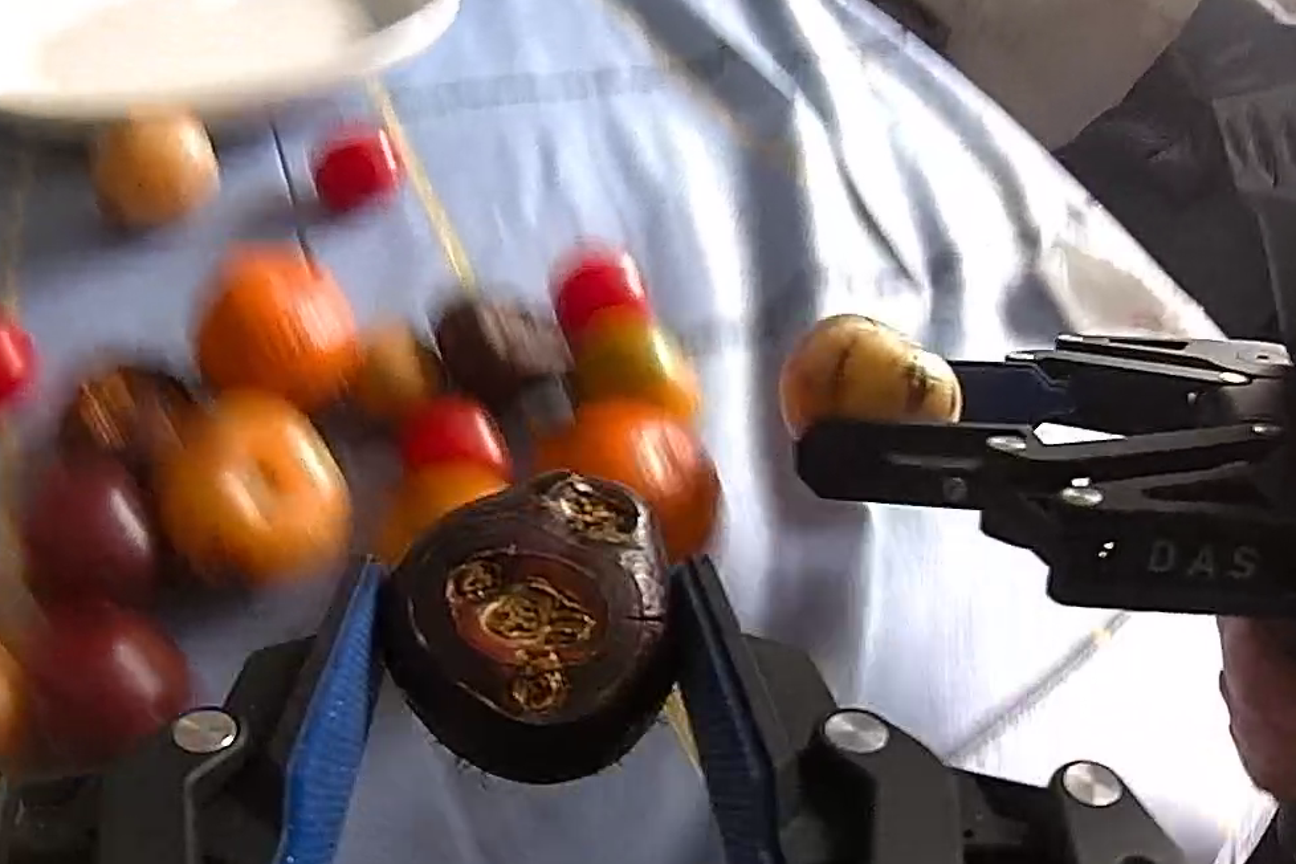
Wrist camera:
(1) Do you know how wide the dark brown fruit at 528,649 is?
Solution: I'd put it at 4.2 cm.
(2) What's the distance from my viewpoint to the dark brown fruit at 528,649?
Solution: It's roughly 11.1 cm from the lens.
